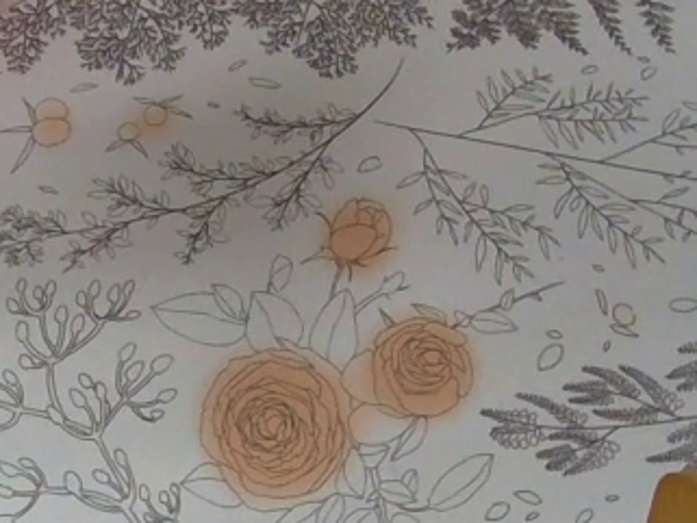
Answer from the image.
Can you tell if the spot at [231, 179] is more than 20 inches away from the camera? (yes/no)
No

How far away from the viewer does the spot at [391, 155] sit?
9.6 inches

Looking at this photo, what's the depth of the spot at [509, 237]?
9.6 inches

how far the spot at [509, 237] from the spot at [695, 461]
2.9 inches

Kindly provide the distance between the spot at [543, 363] and the spot at [148, 215].
4.5 inches

